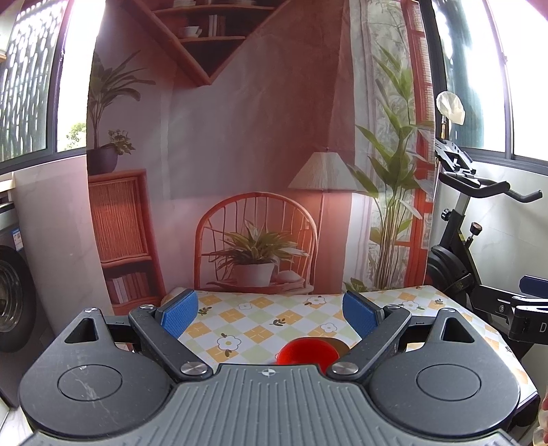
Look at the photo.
- What depth would a depth sensor at the camera report for the point at [414, 157]?
(A) 83.1 cm (B) 171.0 cm (C) 351.9 cm (D) 724.2 cm
- (A)
- The red bowl at [306, 351] — depth?
(A) 75.9 cm (B) 47.7 cm
- (B)
- Estimate depth: the point at [194, 70].
(A) 62.7 cm (B) 107.4 cm
- (A)
- How far does the worktop at [260, 318] lie from the point of view of this shot?
(A) 117.9 cm (B) 68.6 cm
- (B)
- Tell me the distance from the viewpoint to the point at [440, 355].
(A) 2.9 cm (B) 5.6 cm (C) 10.9 cm
- (B)
- Find the real distance, not the image one, between the red bowl at [306, 351] and the worktop at [260, 318].
(A) 43.5 cm (B) 23.2 cm
- (B)
- i need the depth for the point at [183, 79]
(A) 62.9 cm (B) 40.4 cm
- (A)
